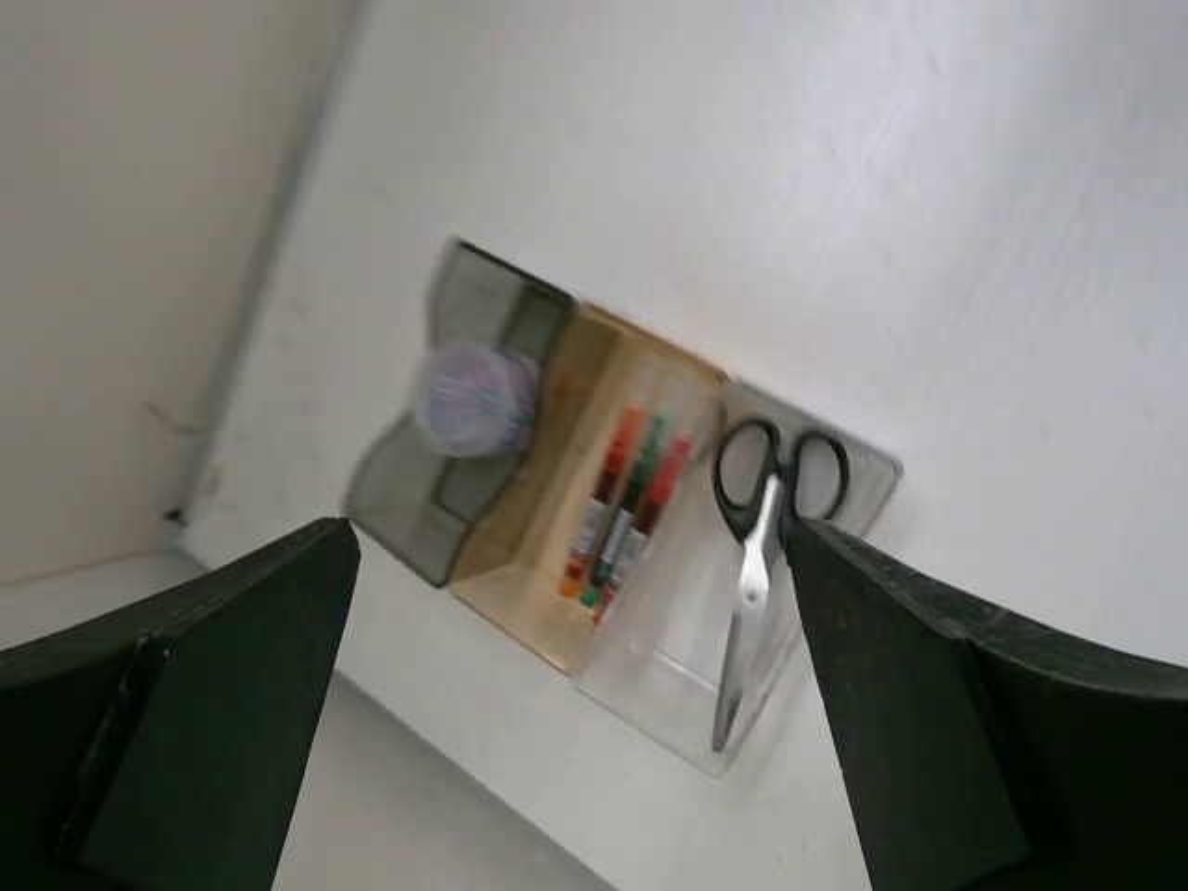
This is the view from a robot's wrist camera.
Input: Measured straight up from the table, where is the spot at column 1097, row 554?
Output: 0 mm
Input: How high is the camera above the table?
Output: 371 mm
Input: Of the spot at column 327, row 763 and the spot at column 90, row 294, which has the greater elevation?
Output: the spot at column 90, row 294
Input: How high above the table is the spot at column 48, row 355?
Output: 111 mm
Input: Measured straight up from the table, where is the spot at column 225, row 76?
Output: 58 mm
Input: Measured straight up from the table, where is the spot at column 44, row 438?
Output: 100 mm
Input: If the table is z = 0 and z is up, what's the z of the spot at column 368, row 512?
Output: 51 mm
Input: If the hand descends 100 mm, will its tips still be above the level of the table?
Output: yes
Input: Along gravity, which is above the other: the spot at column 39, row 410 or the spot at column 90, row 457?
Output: the spot at column 39, row 410
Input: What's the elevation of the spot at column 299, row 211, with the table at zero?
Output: 0 mm
